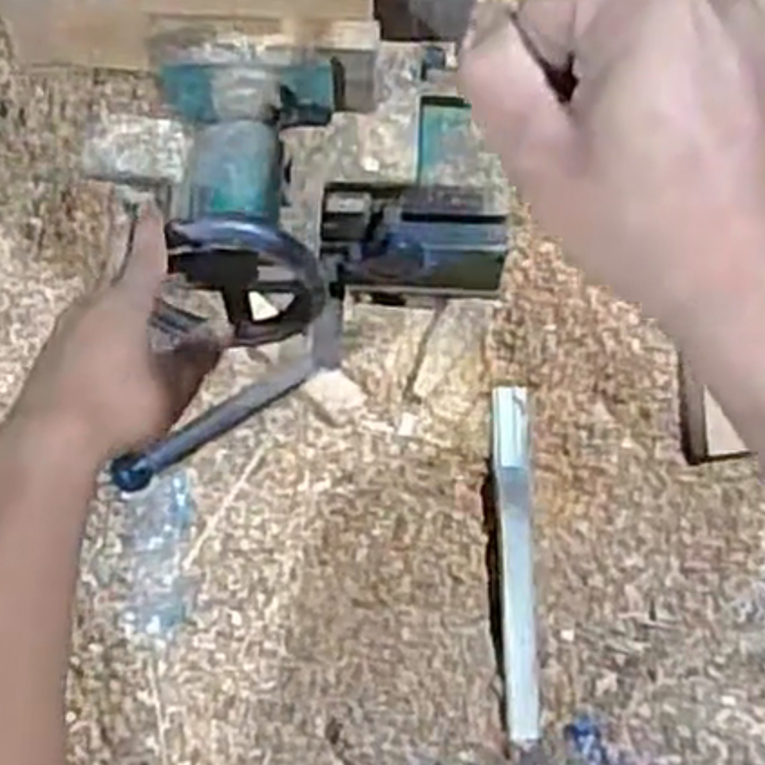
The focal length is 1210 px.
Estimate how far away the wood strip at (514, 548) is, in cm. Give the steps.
Endpoints: (507, 386), (523, 752)
Actual span ≈ 26.5 cm
Span in the image = √((523 - 507)² + (752 - 386)²) = 366 px
Distance from the camera = focal length × actual span / span in the image = 1210 × 26.5 / 366 = 87.6 cm
